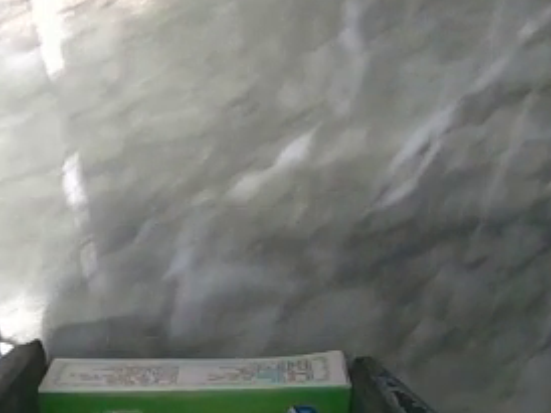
> How far does the camera sit from point <61, 258> in metres?
0.148 meters or so.
> What depth would a depth sensor at the camera report for point <397, 39> in metres?
Point <397, 39> sits about 0.142 meters away.
> Work out how far point <274, 325> is from the camera's viewpoint. Give it in metres.
About 0.152 meters.
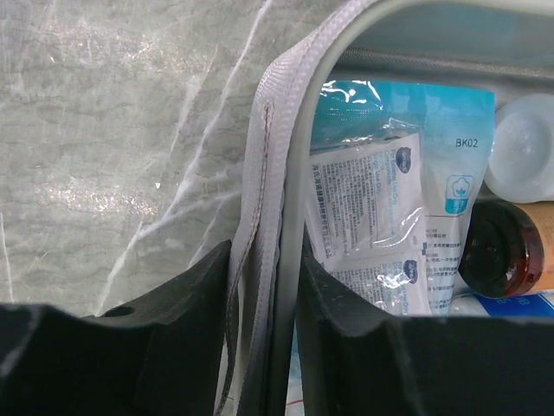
> How far does the camera sit from the sachets at <363, 199> in metres?
0.139 meters or so.
> What depth would a depth sensor at the camera report for point <437, 42> in metres?
Point <437, 42> sits about 0.142 meters away.
> Work out how far point <499, 314> is from the camera's viewpoint. Give it in metres.
About 0.162 meters.
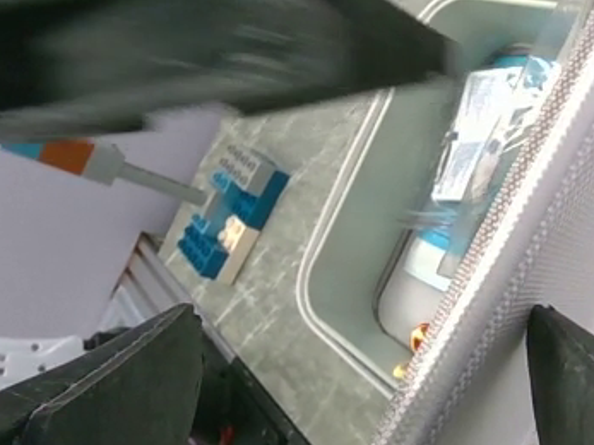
> How far does the camera sit from the blue block at <230, 214> in metres?
0.694 meters or so.
> What depth would a depth sensor at the camera report for point <444, 344> in metres?
Point <444, 344> sits about 0.122 meters away.
> Work out how far point <478, 379> is from the camera's viewpoint. Give it in metres.
About 0.129 meters.
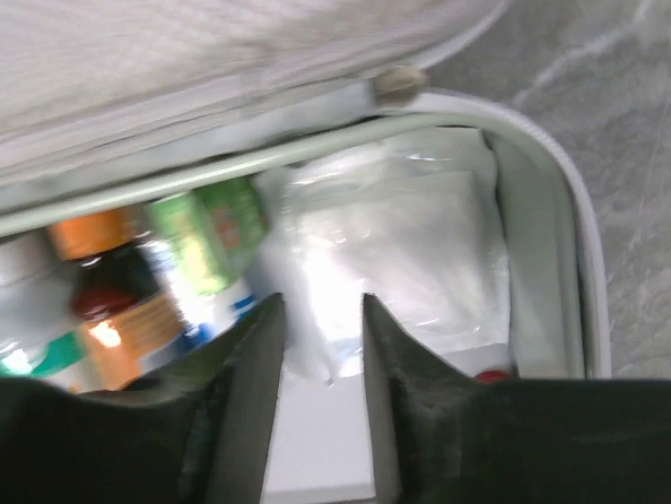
> How far does the camera sit from the white gauze packet at <403, 234> in metres?
0.197 meters or so.
> What depth would a depth sensor at the camera report for point <653, 289> in metres?
Point <653, 289> sits about 0.207 meters away.
> Work out how far point <659, 154> is from the camera's viewpoint. Give it in metres.
About 0.186 meters.
